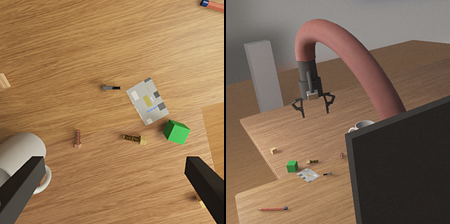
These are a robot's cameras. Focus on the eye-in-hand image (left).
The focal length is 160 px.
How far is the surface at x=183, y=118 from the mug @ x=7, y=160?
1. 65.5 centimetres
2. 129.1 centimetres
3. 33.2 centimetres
3
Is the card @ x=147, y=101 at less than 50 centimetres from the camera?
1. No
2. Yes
2
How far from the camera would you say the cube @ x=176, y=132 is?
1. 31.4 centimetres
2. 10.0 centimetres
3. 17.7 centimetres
1
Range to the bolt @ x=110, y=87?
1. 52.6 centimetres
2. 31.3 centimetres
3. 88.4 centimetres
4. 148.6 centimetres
2
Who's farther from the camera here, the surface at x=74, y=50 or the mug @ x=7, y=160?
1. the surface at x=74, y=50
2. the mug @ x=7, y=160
1
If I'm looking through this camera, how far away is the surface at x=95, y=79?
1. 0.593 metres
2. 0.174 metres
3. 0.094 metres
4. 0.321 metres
4
